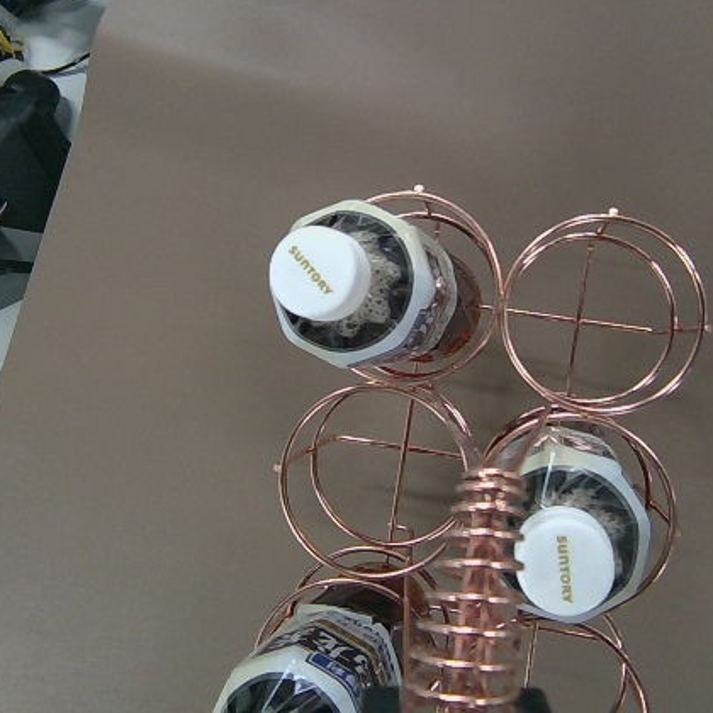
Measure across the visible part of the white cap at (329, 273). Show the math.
Real size ≈ 3.6 cm
Edges: (270, 273), (369, 273)
Apparent size = 369 - 270 = 99 px
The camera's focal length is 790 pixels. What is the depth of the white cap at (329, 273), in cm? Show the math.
Distance = focal length × real size / apparent size = 790 × 3.6 / 99 = 28.7 cm
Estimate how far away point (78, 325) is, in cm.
53.1
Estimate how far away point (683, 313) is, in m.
0.495
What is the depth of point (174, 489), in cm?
52.5
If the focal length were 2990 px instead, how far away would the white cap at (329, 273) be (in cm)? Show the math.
Distance = focal length × real size / apparent size = 2990 × 3.6 / 99 = 108.7 cm
